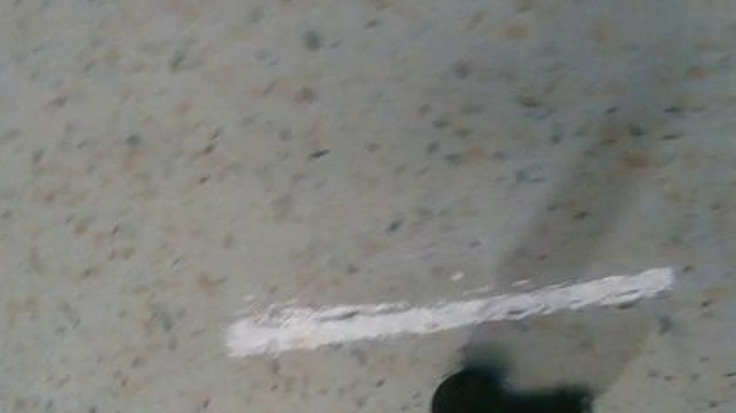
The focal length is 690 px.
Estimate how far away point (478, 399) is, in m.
0.141
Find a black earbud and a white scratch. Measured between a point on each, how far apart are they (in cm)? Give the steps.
Black earbud: pixel (476, 406), depth ≈ 14.0 cm
White scratch: pixel (438, 317), depth ≈ 14.3 cm
Gap in the image plane ≈ 2.0 cm
Depth gap = 14.3 - 14.0 = 0.3 cm
Distance = √(gap in the image plane² + depth gap²) = √(2.0² + 0.3²) = 2.0 cm
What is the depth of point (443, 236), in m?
0.135
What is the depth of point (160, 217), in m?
0.150
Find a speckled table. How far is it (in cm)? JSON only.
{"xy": [194, 76], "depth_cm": 13.5}
